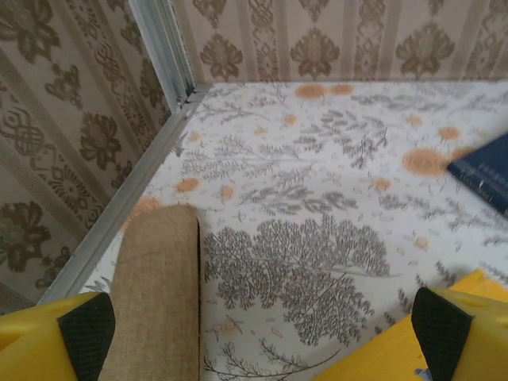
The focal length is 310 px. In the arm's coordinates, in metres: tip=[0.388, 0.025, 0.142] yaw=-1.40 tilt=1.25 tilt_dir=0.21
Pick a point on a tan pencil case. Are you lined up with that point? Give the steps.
Tan pencil case: pixel (155, 293)
Spot straight below the gripper: below the picture
Offset right in the picture ≈ -0.082 m
Offset up in the picture ≈ 0.057 m
Picture right, in the arm's axes = (cos(yaw), sin(yaw)) = (cos(-1.40), sin(-1.40)) = (0.170, -0.985)
Picture up, in the arm's axes = (-sin(yaw), cos(yaw)) = (0.985, 0.170)
Move = offset right × picture right + offset up × picture up = -0.082 × (0.170, -0.985) + 0.057 × (0.985, 0.170) = (0.042, 0.090) m
Target = tip + move = (0.388, 0.025) + (0.042, 0.090) = (0.430, 0.115) m
Length of the move = √(0.042² + 0.090²) = 0.099 m
Lined up (within 0.02 m)? 0.099 ≥ 0.02, so no
